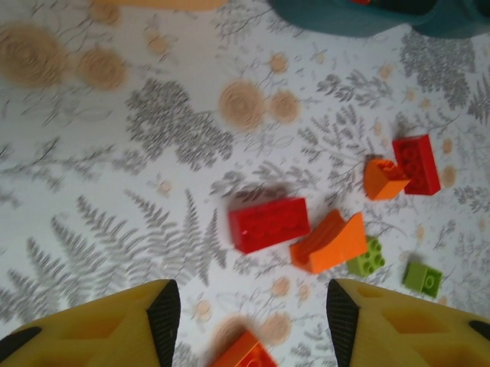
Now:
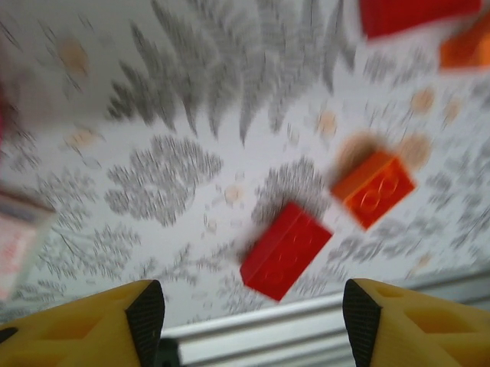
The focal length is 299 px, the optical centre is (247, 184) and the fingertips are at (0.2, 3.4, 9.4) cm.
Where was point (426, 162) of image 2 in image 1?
[287, 338]
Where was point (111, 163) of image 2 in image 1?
out of view
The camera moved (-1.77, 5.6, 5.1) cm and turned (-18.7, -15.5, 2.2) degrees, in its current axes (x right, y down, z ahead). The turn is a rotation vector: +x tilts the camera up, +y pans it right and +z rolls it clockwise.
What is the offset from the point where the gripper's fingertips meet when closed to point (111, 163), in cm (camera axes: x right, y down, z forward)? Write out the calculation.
Match in image 1: out of view, so can't triangulate
Depth ≈ 18.1 cm
Right of the camera = (x - centre x) × depth / focal length = (111 - 247) × 18.1 / 299 = -8.2 cm
Down from the camera = (y - centre y) × depth / focal length = (163 - 184) × 18.1 / 299 = -1.3 cm
From the fingertips = (right, down, depth) - fingertips = (-8.2, -1.3, 18.1) - (0.2, 3.4, 9.4) = (-8.4, -4.7, 8.7) cm
Would closing now pinch that exact spot? no
